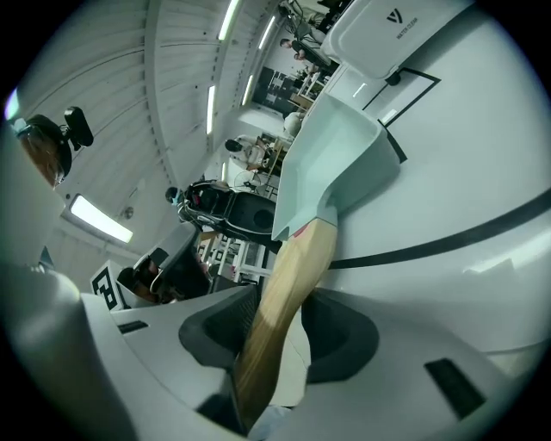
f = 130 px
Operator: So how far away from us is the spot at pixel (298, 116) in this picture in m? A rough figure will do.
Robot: 2.2 m.
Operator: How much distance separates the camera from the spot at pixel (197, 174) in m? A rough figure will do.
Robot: 3.8 m.
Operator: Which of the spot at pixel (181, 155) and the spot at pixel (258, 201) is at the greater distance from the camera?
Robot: The spot at pixel (181, 155).
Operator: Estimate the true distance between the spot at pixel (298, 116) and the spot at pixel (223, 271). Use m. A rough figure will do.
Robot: 3.7 m.
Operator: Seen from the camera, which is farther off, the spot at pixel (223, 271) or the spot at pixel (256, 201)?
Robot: The spot at pixel (223, 271).
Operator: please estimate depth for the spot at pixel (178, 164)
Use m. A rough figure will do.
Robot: 2.8 m.
